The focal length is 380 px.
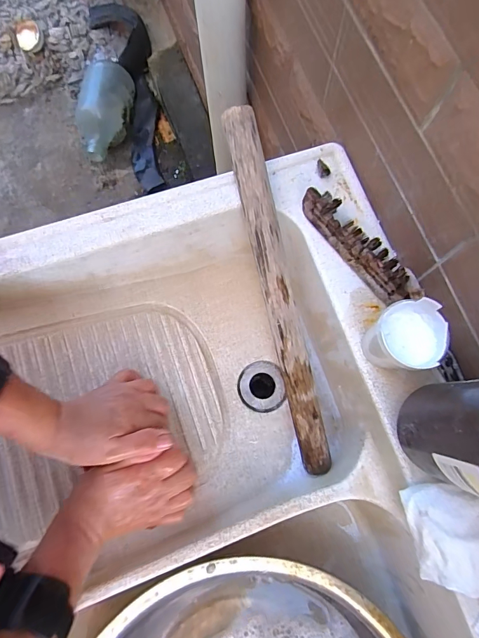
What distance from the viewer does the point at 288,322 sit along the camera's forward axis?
0.409 m

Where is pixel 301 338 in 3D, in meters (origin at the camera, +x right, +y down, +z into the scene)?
(0.068, 0.022, 0.418)

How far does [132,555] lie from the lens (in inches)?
15.87

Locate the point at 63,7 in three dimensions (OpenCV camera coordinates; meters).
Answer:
(-0.656, -1.161, 1.425)

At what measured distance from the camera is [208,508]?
0.441 metres

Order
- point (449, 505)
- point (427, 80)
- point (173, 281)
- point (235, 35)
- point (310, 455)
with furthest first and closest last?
point (235, 35) → point (173, 281) → point (310, 455) → point (449, 505) → point (427, 80)

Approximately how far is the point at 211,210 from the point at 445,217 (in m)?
0.226

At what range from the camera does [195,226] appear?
42.5cm

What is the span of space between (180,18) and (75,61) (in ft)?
1.635

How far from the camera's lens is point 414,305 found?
334mm

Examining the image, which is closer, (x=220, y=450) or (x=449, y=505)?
(x=449, y=505)

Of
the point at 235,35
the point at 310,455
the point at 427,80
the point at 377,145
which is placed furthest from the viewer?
the point at 235,35

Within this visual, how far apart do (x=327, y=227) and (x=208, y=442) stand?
11.24 inches

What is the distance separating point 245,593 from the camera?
50.0 centimetres

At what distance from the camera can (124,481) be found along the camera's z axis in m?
0.362

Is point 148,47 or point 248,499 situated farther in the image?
point 148,47

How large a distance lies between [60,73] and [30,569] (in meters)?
1.669

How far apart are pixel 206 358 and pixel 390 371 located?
0.740 feet

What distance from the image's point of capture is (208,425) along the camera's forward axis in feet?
1.545

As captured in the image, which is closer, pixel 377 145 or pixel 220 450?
pixel 377 145

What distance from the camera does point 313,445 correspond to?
43.7 cm

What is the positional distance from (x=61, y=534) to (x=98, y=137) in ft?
4.051

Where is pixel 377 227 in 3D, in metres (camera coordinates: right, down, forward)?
(0.149, -0.099, 0.415)
